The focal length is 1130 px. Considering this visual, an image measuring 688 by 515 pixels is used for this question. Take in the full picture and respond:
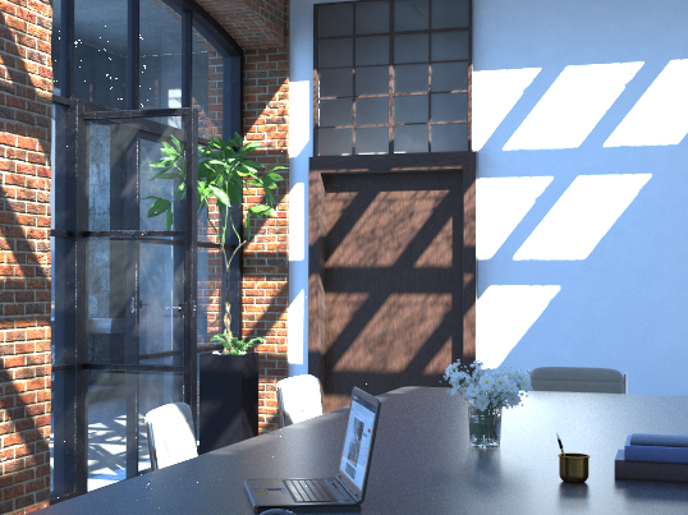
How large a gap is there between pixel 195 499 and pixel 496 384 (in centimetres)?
130

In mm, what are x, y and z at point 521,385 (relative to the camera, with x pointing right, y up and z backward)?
(612, -443, -3926)

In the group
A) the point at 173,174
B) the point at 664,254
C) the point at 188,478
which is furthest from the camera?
the point at 664,254

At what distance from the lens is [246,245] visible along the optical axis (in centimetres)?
957

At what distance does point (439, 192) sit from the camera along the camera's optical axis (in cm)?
919

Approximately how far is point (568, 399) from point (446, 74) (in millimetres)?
4032

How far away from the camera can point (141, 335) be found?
276 inches

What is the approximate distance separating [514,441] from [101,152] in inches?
154

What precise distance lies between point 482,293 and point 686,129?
6.45 ft

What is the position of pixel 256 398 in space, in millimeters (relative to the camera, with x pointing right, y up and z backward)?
(-636, -1021, -8185)

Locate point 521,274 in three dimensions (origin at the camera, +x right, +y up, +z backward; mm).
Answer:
(1388, -132, -8923)

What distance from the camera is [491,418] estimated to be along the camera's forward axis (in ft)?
13.1

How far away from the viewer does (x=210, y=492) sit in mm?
3096

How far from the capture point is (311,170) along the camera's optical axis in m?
9.37

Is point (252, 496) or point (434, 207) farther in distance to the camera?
point (434, 207)

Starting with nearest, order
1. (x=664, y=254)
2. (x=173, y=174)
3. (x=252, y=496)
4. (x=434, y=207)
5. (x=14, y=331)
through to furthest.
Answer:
(x=252, y=496)
(x=14, y=331)
(x=173, y=174)
(x=664, y=254)
(x=434, y=207)

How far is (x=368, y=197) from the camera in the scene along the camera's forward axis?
938 cm

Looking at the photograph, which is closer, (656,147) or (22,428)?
(22,428)

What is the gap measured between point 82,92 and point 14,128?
5.25 feet

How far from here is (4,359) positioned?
562cm

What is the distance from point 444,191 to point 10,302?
4.37 metres

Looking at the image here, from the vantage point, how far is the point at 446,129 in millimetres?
9086

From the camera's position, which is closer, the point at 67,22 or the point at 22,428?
the point at 22,428
